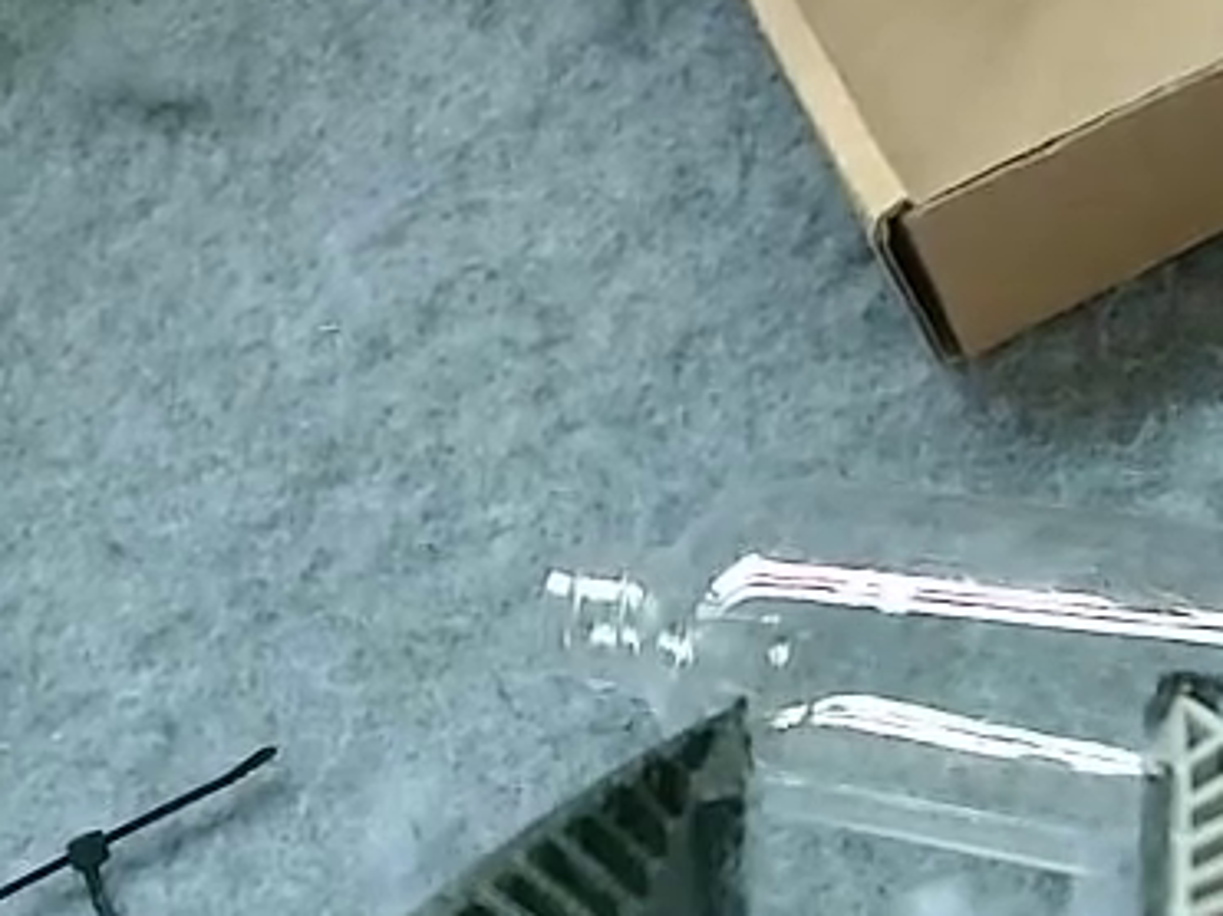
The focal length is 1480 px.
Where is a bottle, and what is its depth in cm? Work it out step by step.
Pixel: (944, 660)
Edge pixels: (996, 859), (1046, 510)
Size in pixels = √((1046 - 996)² + (859 - 510)²) = 353 px
Physical size ≈ 4.7 cm
Depth = focal length · physical size / size in pixels = 1480 · 4.7 / 353 = 19.7 cm
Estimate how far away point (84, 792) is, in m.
0.235
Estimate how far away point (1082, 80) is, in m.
0.217
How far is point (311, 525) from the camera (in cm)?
23.7
